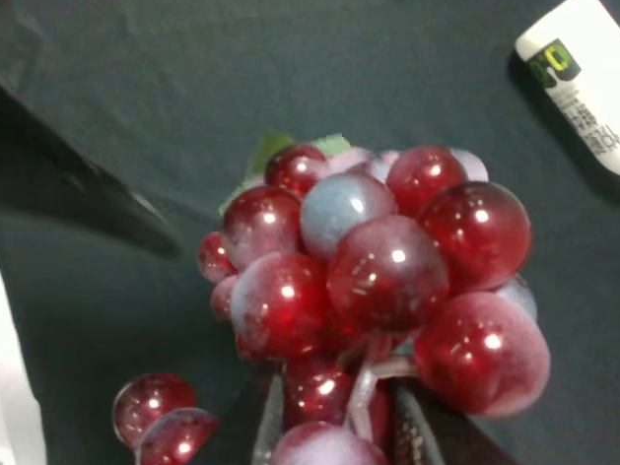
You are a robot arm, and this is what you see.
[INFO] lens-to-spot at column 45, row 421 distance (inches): 15.4
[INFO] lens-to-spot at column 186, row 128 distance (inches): 16.1
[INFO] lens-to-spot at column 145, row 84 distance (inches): 16.1
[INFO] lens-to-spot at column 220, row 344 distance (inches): 15.8
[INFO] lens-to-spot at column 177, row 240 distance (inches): 15.9
